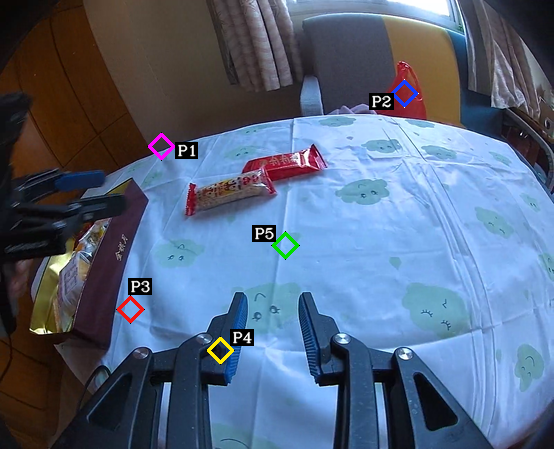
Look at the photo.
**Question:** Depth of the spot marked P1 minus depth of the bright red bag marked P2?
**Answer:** 43.6 inches.

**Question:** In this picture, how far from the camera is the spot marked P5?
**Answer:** 8.2 inches.

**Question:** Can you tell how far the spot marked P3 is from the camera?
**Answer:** 7.7 inches.

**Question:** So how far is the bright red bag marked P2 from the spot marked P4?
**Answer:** 28.6 inches.

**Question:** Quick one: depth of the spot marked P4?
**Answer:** 2.9 inches.

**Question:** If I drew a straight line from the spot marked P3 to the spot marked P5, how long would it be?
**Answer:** 7.5 inches.

